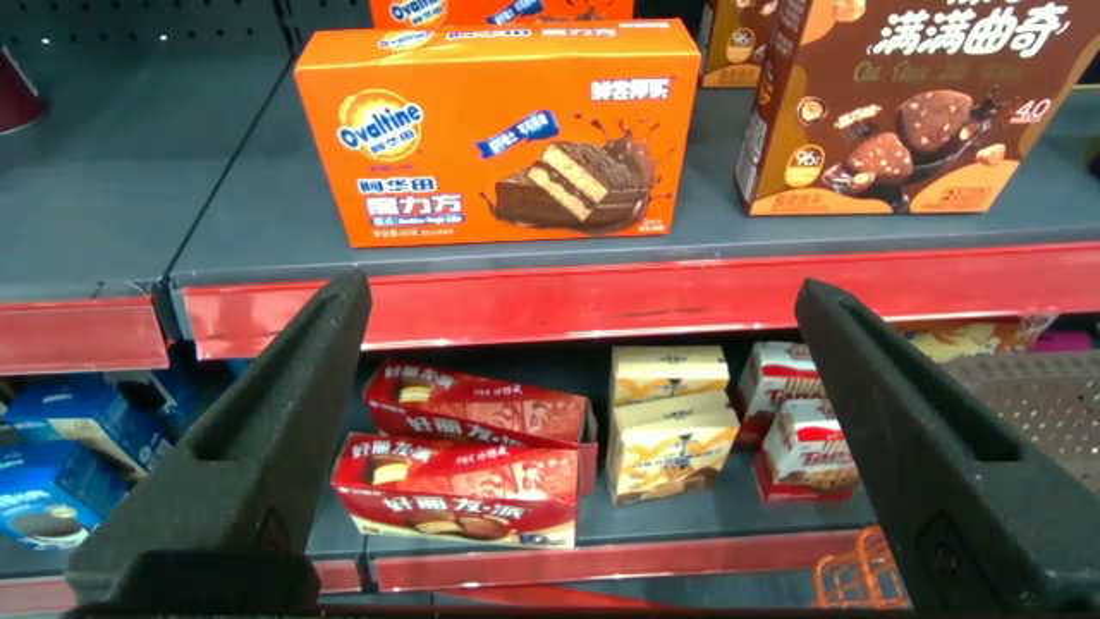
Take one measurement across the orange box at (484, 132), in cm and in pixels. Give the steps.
Real span: about 17.0 cm
Opposite edges: (314, 140), (690, 123)
Apparent span = sqrt((690 - 314)^2 + (140 - 123)^2) = 376 px
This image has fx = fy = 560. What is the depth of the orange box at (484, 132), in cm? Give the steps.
Distance = focal length * real span / apparent span = 560 * 17.0 / 376 = 25.3 cm
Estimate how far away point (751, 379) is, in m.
0.621
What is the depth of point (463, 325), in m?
0.304
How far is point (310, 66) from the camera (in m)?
0.228
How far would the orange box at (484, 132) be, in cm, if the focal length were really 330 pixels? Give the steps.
Distance = focal length * real span / apparent span = 330 * 17.0 / 376 = 14.9 cm
